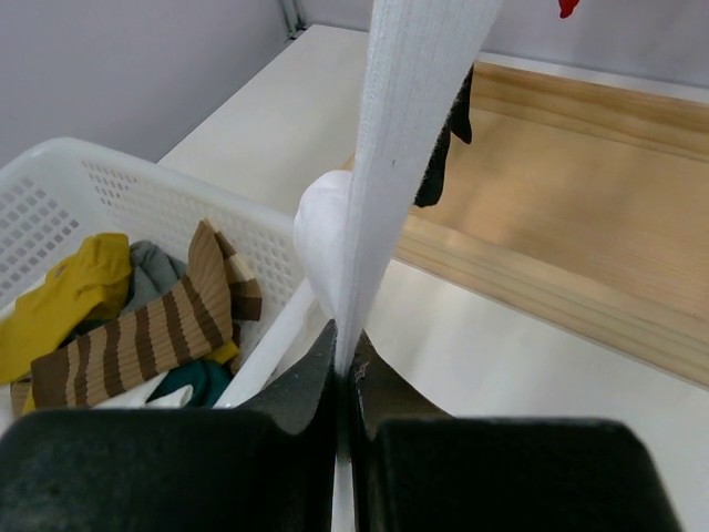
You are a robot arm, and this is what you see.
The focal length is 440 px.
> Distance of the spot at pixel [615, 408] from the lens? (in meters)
About 0.293 m.
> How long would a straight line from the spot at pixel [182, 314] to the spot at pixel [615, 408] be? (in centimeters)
About 32.1 cm.
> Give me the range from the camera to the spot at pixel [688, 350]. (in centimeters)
About 27.3 cm.
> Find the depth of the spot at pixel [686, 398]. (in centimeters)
About 29.0 cm.
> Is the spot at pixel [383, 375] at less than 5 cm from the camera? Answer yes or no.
No.
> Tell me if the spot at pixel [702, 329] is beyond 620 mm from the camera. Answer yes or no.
No.
